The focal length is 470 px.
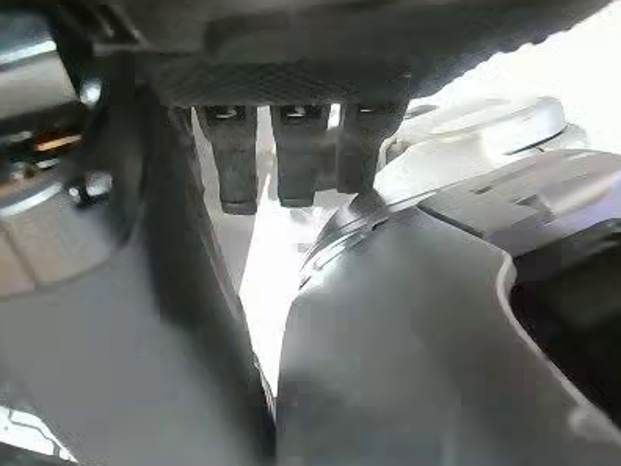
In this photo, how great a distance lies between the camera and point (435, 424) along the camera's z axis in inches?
2.42

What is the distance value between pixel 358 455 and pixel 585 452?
0.027m

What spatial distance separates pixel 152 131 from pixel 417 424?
50 millimetres

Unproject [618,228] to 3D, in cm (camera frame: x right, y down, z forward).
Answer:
(5.5, 0.0, 9.2)

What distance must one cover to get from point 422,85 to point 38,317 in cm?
5.8

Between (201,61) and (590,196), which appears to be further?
(590,196)

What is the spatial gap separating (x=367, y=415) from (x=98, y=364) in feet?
0.128

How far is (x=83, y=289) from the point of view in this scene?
49 millimetres

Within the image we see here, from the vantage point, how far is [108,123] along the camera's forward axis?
47mm

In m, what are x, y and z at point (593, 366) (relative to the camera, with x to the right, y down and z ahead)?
(0.039, 0.019, 0.069)

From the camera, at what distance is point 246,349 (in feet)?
0.240

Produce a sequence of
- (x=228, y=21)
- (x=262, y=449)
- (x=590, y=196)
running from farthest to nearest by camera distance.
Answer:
(x=590, y=196) > (x=262, y=449) > (x=228, y=21)

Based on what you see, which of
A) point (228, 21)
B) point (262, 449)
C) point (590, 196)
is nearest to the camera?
point (228, 21)

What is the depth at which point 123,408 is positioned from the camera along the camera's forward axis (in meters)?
0.060

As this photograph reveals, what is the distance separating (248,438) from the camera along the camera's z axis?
7.5cm

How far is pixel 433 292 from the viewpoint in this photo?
8.2 cm

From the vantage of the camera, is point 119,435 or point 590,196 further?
point 590,196

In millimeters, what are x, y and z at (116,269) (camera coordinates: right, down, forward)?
(-21, 4, 50)

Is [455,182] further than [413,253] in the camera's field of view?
Yes

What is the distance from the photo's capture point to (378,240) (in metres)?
0.110

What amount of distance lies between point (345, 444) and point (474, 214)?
0.064 metres

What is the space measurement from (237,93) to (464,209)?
6.6cm

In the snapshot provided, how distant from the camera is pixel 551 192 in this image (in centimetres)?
11.6
